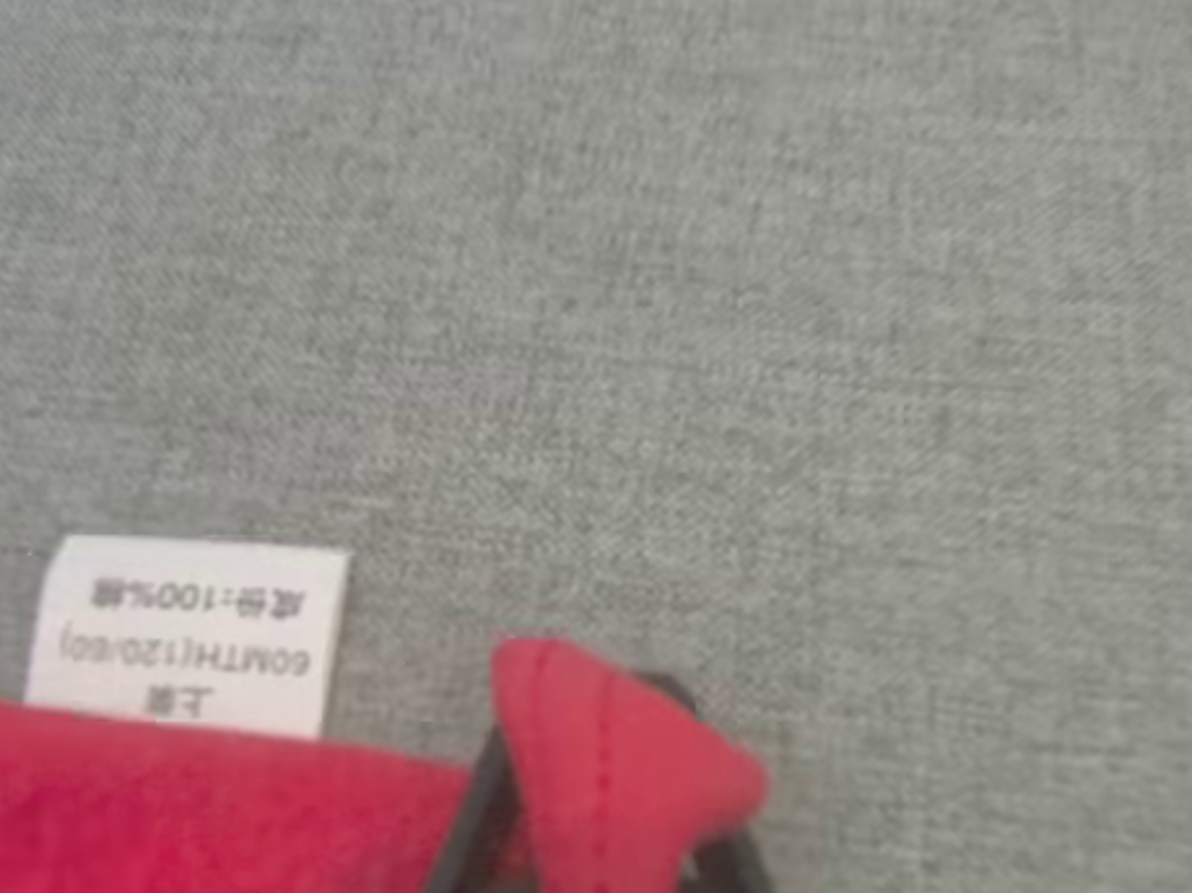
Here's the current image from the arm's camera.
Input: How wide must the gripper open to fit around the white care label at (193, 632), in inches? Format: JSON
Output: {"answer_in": 0.6}
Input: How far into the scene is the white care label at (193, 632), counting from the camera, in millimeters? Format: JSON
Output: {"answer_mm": 110}
